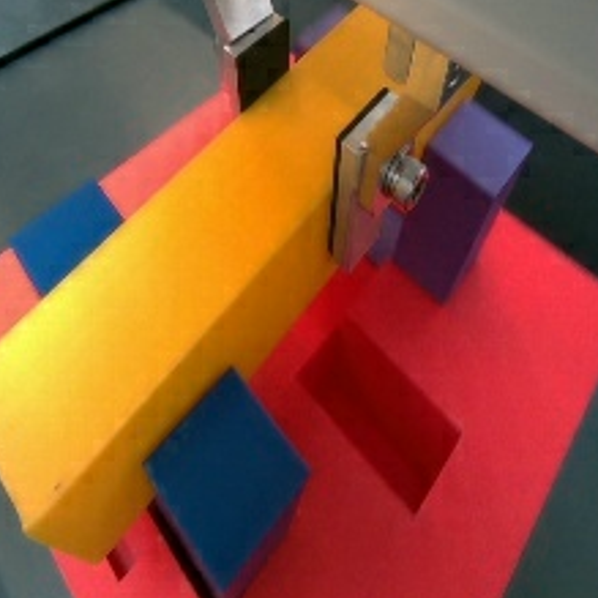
Input: Who's farther from the camera here, the spot at pixel [481, 263] or the spot at pixel [359, 94]?
a: the spot at pixel [359, 94]
b: the spot at pixel [481, 263]
Output: b
Input: Checking: how far is the spot at pixel [42, 36] from my camera right now?
a: 14.6 inches
b: 65.0 inches
c: 30.8 inches
d: 137.1 inches
Output: a
Input: I'd like to know which is nearer the camera: the spot at pixel [1, 277] or the spot at pixel [525, 517].
a: the spot at pixel [1, 277]
b: the spot at pixel [525, 517]
Output: b
Input: depth of the spot at pixel [517, 552]
a: 3.8 inches
b: 1.6 inches
c: 6.0 inches
d: 2.5 inches
Output: c
Input: Would you say the spot at pixel [405, 107] sits under 8 inches away from the camera?
a: Yes
b: No
Output: a
Input: How far is it from the spot at pixel [481, 263] over to the spot at pixel [1, 277]?
a: 4.2 inches
b: 9.1 inches
c: 42.6 inches
d: 19.7 inches
Output: b
